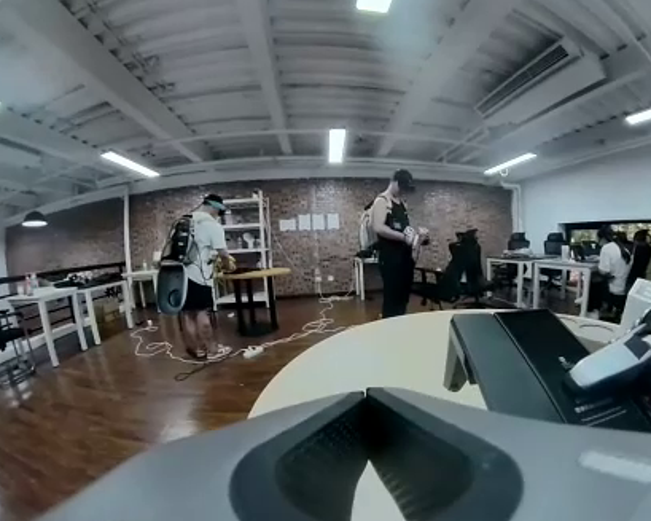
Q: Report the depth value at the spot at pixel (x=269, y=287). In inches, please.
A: ~116.9 in
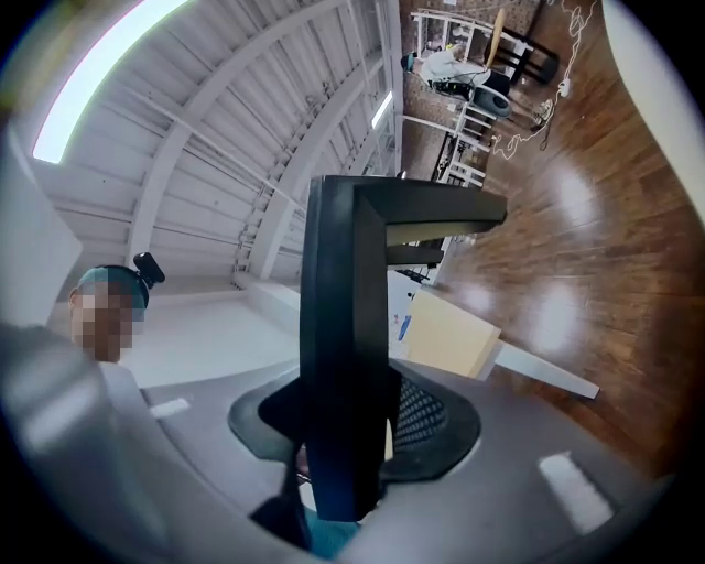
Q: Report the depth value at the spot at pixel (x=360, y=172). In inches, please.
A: ~151.6 in
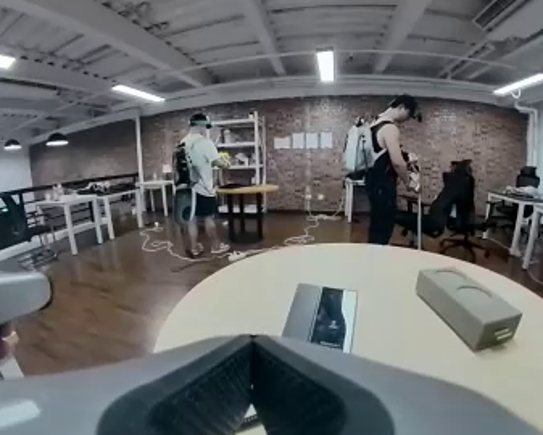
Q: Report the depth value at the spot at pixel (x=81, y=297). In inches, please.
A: ~69.5 in
